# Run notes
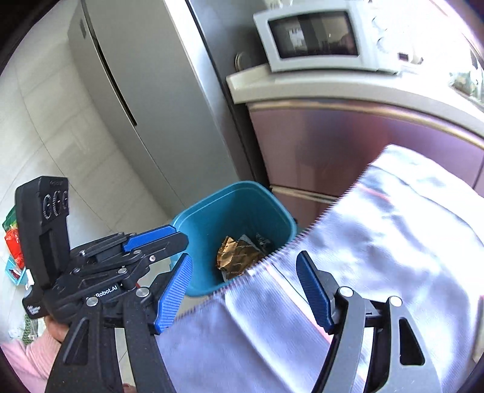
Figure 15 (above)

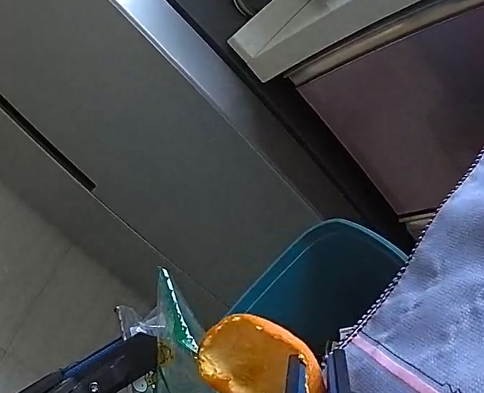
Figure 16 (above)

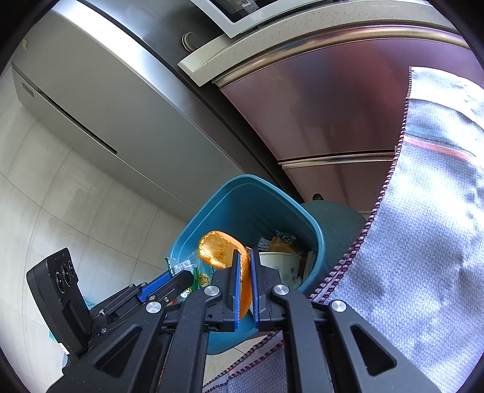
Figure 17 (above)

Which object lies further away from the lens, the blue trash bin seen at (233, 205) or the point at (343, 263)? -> The blue trash bin seen at (233, 205)
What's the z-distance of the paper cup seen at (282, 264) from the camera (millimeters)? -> 246mm
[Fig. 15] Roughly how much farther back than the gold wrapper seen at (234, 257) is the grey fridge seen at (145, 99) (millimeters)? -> 110mm
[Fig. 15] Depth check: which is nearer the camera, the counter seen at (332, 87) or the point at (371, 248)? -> The point at (371, 248)
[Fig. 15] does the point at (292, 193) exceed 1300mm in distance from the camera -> Nope
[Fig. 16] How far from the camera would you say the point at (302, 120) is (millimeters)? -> 693mm
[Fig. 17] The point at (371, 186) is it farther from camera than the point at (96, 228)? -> Nope
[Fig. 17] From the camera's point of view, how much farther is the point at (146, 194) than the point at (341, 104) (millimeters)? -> 795mm
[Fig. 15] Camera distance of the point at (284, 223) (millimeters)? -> 289mm
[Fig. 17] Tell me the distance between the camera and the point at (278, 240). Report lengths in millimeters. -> 330mm
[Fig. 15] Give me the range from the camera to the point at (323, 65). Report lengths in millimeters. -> 416mm
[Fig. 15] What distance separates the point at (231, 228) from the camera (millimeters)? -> 428mm
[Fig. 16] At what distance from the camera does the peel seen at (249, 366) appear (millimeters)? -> 126mm
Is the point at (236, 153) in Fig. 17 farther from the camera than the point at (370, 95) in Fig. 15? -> Yep
